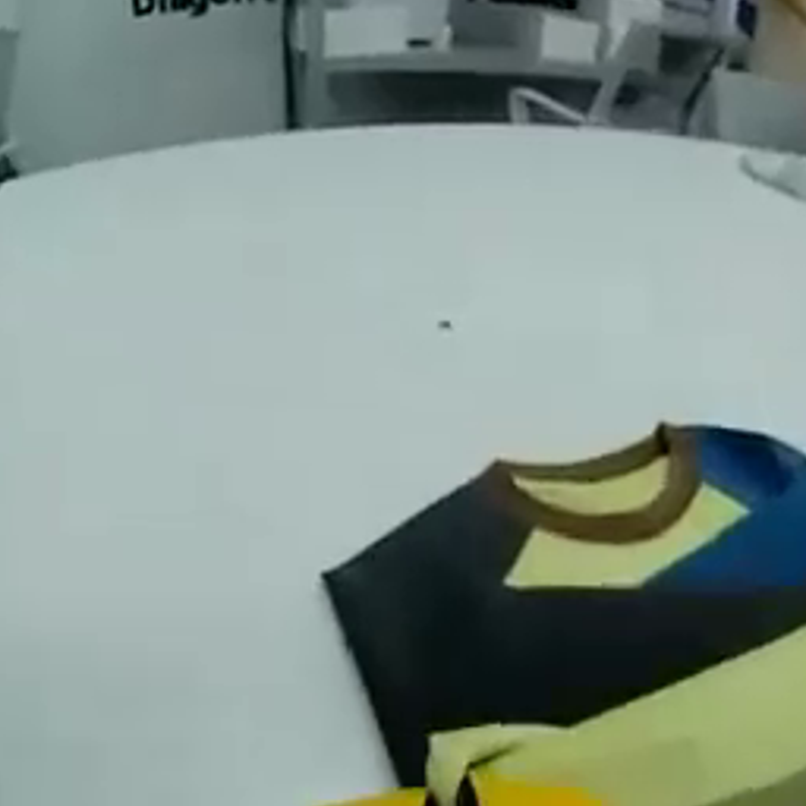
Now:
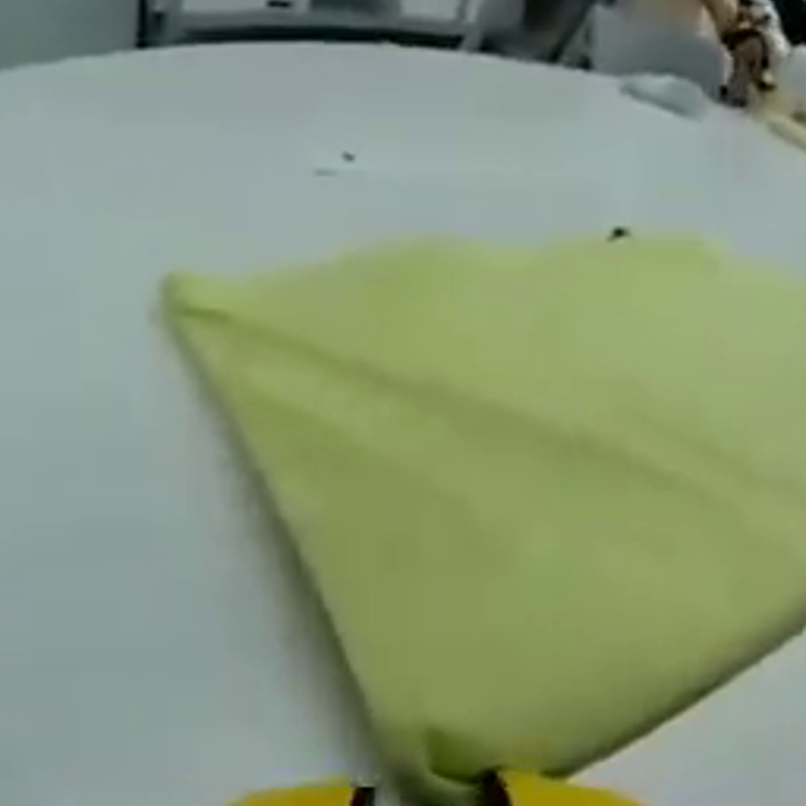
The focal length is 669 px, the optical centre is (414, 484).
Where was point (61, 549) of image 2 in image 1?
[203, 699]
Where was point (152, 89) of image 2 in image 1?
[284, 203]
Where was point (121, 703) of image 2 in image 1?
[232, 798]
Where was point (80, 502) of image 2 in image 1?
[216, 667]
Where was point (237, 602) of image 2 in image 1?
[304, 747]
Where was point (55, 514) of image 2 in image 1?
[200, 674]
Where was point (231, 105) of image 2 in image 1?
[352, 233]
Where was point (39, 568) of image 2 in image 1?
[189, 710]
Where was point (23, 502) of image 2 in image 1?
[179, 663]
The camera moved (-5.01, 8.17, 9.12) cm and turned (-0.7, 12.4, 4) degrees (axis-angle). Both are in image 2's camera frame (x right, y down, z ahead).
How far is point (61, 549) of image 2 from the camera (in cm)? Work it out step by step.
In image 1: (203, 699)
Lens distortion: too large to triangulate
Estimated depth ≈ 15.4 cm
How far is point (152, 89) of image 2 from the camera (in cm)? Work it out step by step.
In image 1: (284, 203)
Lens distortion: too large to triangulate
Estimated depth ≈ 51.9 cm
